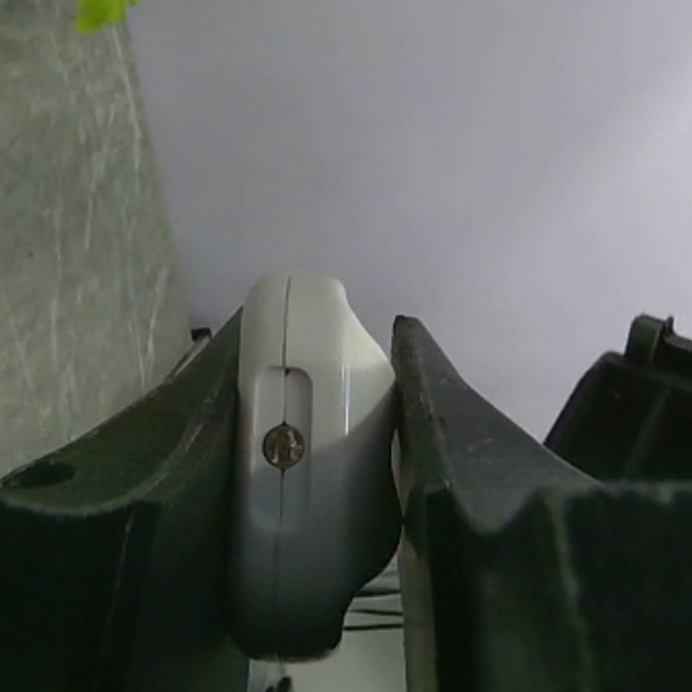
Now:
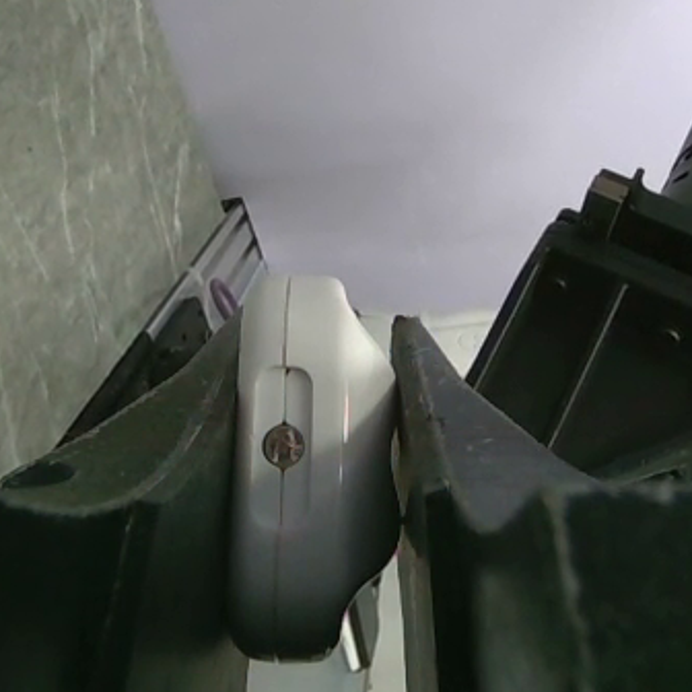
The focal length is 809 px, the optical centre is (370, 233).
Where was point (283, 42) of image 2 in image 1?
[269, 181]
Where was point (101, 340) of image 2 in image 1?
hidden
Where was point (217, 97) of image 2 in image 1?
[198, 228]
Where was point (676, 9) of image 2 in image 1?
[635, 184]
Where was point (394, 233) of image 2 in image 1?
hidden
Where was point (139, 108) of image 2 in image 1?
[128, 229]
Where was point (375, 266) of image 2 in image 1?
hidden
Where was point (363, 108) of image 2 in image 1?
[339, 250]
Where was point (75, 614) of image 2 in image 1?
on the gripper
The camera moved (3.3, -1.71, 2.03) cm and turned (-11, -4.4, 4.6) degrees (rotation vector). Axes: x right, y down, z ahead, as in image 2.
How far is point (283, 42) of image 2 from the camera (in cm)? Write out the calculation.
Match in image 1: (269, 181)
Lens distortion: small
Without the rotation = (269, 181) rotated by (11, 4.4, -4.6) degrees = (319, 28)
Parallax in x = 319 - 283 = 36 px
Pixels from centre = 319 - 370 = -51 px
Depth = (focal length * move right - pixels from centre * move ahead) / parallax = (809 * 3.3 - (-51) * 2.03) / 36 = (2669.7 - (-103.53)) / 36 = 2773.23 / 36 = 77.0 cm
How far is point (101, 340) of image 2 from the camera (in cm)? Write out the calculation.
Match in image 1: hidden, so can't triangulate
Estimated depth: about 53.0 cm
